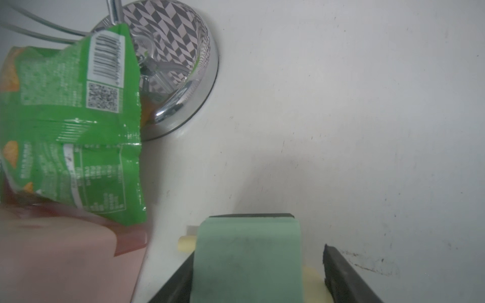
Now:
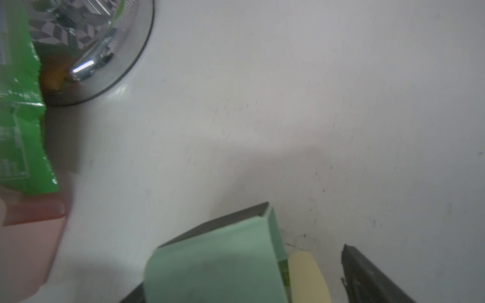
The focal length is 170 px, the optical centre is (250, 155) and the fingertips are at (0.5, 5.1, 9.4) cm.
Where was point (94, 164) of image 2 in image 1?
[170, 195]
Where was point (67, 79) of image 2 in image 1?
[149, 121]
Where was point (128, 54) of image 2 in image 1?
[196, 100]
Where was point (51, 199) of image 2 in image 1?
[139, 229]
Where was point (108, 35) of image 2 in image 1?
[184, 87]
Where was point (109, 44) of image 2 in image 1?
[185, 93]
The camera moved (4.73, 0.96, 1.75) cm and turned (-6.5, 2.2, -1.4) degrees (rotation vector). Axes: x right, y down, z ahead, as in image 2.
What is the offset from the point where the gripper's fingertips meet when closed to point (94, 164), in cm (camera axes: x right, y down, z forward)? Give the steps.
In image 1: (170, 195)
Lens distortion: small
Without the rotation = (170, 195) rotated by (6.5, -2.2, 1.4) degrees = (163, 174)
Shift in x = 163 - 94 = 69 px
Pixels from centre = 163 - 250 = -87 px
Depth = (focal length * move right - pixels from centre * move ahead) / shift = (170 * 4.73 - (-87) * 1.75) / 69 = (804.1 - (-152.25)) / 69 = 956.35 / 69 = 13.9 cm
Right of the camera = (x - centre x) * depth / focal length = (94 - 250) * 13.9 / 170 = -12.8 cm
Down from the camera = (y - centre y) * depth / focal length = (164 - 155) * 13.9 / 170 = 0.7 cm
From the fingertips = (right, down, depth) - fingertips = (-12.8, 0.7, 13.9) - (0.5, 5.1, 9.4) = (-13.3, -4.4, 4.5) cm
Is that point where the fingertips would close? no
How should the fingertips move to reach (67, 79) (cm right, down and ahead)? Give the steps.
In image 1: (149, 121)
Lens distortion: small
Without the rotation = (149, 121) rotated by (6.5, -2.2, 1.4) degrees = (138, 97)
Shift in x = 138 - 67 = 71 px
Pixels from centre = 138 - 250 = -112 px
Depth = (focal length * move right - pixels from centre * move ahead) / shift = (170 * 4.73 - (-112) * 1.75) / 71 = (804.1 - (-196)) / 71 = 1000.1 / 71 = 14.1 cm
Right of the camera: about -15.3 cm
Down from the camera: about -5.9 cm
From the fingertips = (right, down, depth) - fingertips = (-15.3, -5.9, 14.1) - (0.5, 5.1, 9.4) = (-15.8, -11.0, 4.7) cm
Is that point where the fingertips would close? no
